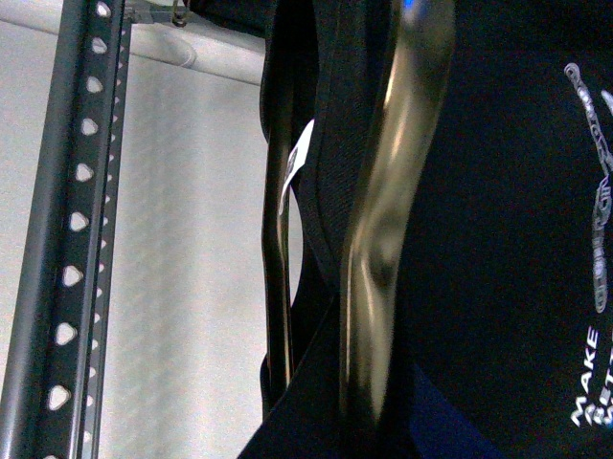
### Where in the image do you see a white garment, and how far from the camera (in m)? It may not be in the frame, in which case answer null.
null

### Distance between pixel x=601, y=333 and pixel x=332, y=205 please
Reply in plain English.
Measured point to point, pixel x=601, y=333 and pixel x=332, y=205 are 0.232 metres apart.

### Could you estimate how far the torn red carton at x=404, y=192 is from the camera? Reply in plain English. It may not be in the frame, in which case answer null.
null

### pixel x=321, y=342 vs pixel x=58, y=161, which is further away
Reply in plain English.
Between pixel x=321, y=342 and pixel x=58, y=161, the object deeper in the scene is pixel x=58, y=161.

### Point to a rail, then give the depth in m. It may not be in the frame, in which case answer null.
x=72, y=238, 0.369 metres

